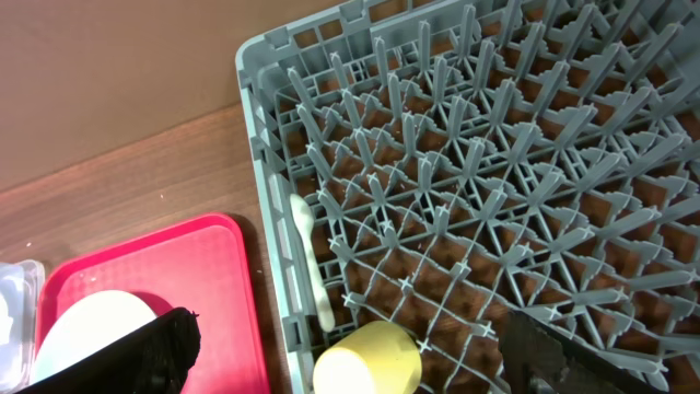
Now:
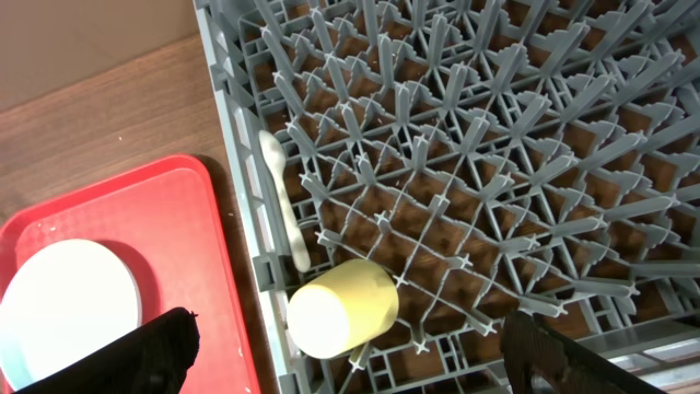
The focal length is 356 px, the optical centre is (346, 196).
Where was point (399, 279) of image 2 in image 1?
[423, 345]
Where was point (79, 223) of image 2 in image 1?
[117, 275]
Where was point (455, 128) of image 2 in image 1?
[474, 195]
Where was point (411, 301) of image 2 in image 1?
[434, 365]
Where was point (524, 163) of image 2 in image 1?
[543, 230]
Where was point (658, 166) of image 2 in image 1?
[678, 236]
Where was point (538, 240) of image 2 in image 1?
[560, 309]
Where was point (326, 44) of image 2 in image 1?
[353, 116]
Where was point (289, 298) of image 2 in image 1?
[315, 359]
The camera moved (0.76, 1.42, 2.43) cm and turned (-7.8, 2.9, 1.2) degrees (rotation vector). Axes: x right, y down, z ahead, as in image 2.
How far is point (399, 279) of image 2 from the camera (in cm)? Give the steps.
Same point in image 1: (423, 345)
Lens distortion: small
Corrected for the turn = (423, 345) rotated by (7.8, -2.9, -1.2) degrees = (404, 288)
Parallax in y = 288 - 279 = 9 px, too small to triangulate
Depth by eye ≈ 29.5 cm
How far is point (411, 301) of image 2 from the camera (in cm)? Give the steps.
Same point in image 1: (434, 365)
Lens distortion: small
Corrected for the turn = (434, 365) rotated by (7.8, -2.9, -1.2) degrees = (414, 306)
Parallax in y = 306 - 301 = 5 px, too small to triangulate
Depth by eye ≈ 35.7 cm
